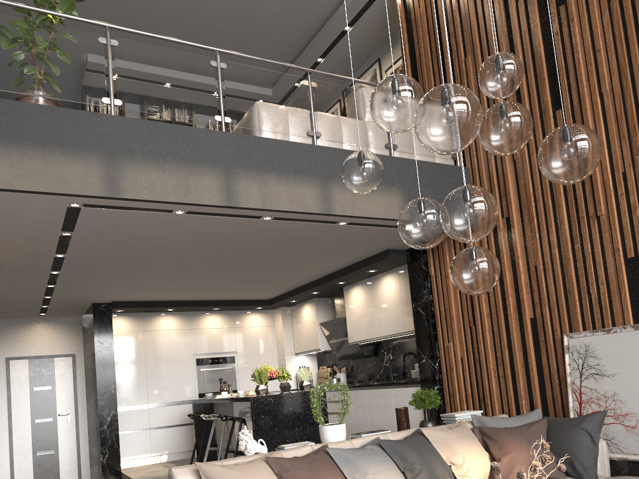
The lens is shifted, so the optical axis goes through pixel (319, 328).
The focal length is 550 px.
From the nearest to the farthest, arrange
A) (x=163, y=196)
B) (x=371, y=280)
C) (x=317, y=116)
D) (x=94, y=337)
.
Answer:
(x=163, y=196), (x=317, y=116), (x=371, y=280), (x=94, y=337)

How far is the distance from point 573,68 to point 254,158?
271 cm

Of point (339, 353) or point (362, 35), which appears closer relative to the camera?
point (362, 35)

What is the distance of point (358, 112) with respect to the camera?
5009 millimetres

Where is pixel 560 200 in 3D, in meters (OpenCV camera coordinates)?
(2.03, -1.08, 4.61)

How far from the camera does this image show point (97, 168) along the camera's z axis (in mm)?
3741

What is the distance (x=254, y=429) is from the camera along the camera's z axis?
5718 millimetres

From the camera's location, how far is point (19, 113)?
140 inches

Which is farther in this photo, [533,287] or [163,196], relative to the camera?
[533,287]

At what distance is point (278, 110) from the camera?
4597 millimetres

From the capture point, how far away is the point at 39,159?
3.57m

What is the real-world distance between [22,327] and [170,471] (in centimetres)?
646

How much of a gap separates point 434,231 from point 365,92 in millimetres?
3163

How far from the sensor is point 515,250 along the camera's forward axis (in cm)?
502

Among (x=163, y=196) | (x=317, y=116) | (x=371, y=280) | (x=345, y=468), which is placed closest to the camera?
(x=345, y=468)

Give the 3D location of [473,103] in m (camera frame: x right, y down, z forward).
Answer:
(0.52, -0.76, 1.83)

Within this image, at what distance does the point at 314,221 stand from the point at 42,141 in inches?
85.5

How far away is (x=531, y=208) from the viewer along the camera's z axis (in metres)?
4.87

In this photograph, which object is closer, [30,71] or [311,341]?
[30,71]

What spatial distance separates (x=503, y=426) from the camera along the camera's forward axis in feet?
14.3

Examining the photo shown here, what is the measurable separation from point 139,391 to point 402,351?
3990mm

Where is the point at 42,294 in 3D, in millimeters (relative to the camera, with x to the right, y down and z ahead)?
(-3468, -422, 6844)

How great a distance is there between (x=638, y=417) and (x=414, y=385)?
101 inches
